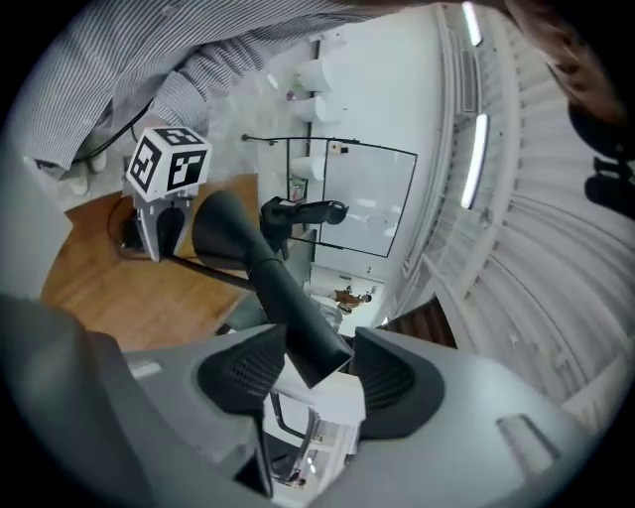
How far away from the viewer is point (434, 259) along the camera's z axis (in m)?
2.41

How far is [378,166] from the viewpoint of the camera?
131.6cm

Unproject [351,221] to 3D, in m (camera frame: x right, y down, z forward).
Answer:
(0.385, -0.371, 1.709)

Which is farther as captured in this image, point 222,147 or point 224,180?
point 222,147

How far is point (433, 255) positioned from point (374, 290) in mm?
1819

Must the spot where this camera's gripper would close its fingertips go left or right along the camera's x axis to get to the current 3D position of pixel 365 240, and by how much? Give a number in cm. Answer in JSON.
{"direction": "right", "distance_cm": 57.8}

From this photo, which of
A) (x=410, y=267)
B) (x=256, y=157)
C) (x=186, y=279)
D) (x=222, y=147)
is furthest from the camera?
(x=410, y=267)

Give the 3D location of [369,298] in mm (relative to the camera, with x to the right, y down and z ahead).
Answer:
(1362, 1206, 3815)

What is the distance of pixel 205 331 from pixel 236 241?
65.7 cm

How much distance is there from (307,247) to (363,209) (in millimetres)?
2268

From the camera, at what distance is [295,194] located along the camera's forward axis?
296.7cm

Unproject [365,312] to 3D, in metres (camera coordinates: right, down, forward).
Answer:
(1.419, 1.785, 4.261)

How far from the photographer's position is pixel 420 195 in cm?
259.3

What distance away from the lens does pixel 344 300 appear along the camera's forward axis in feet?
12.08

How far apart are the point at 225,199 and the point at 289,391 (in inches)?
82.90

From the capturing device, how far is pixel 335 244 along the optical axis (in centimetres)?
192.9

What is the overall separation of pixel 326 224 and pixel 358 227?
38.8 centimetres

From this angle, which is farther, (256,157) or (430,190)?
(430,190)

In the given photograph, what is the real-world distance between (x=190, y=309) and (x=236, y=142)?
1.65 meters

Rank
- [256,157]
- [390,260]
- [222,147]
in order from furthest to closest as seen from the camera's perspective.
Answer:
[390,260], [256,157], [222,147]

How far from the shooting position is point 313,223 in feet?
3.96

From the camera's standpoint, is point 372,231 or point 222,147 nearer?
point 222,147

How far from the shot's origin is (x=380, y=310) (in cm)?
407.8

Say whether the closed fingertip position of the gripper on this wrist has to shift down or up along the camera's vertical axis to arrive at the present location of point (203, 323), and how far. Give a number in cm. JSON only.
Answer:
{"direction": "down", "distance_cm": 25.6}

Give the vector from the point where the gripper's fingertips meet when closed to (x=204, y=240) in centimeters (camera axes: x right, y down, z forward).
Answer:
(-14.8, -7.0, 6.8)

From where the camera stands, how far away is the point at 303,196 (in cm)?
331.9

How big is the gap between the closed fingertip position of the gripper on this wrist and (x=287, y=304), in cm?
3.1
